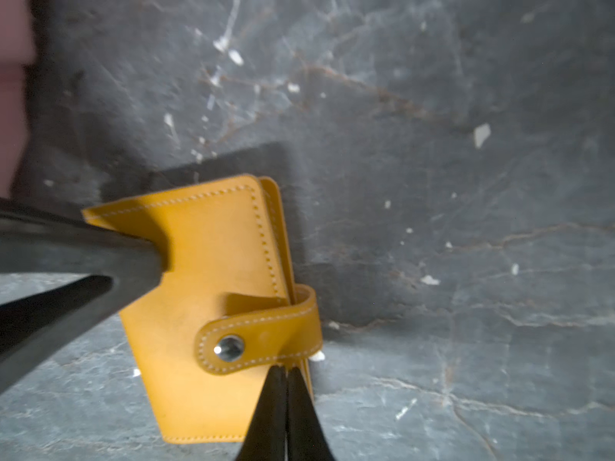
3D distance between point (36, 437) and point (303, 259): 23.1 cm.
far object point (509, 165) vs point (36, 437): Point (36, 437).
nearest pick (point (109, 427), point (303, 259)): Point (303, 259).
